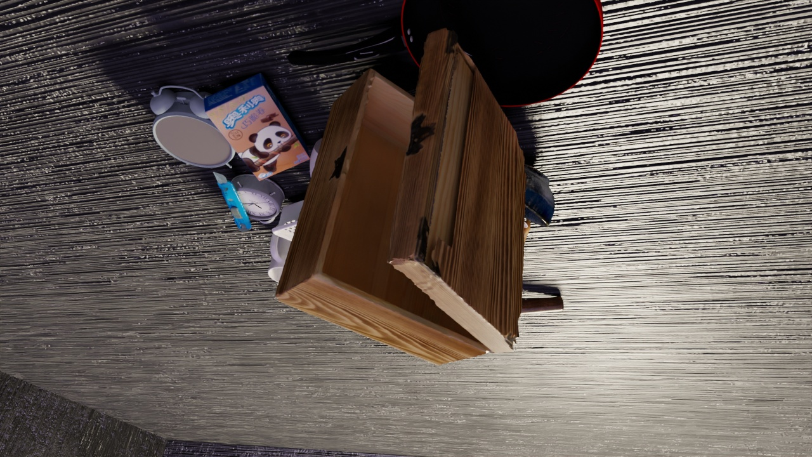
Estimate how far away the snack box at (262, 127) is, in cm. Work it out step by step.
Endpoints: (229, 86), (283, 171)
Actual span ≈ 14.2 cm
Span in pixels = √((283 − 229)² + (171 − 86)²) = 101 px
Focal length ≈ 580 px
Distance = focal length × actual span / span in pixels = 580 × 14.2 / 101 = 81.5 cm
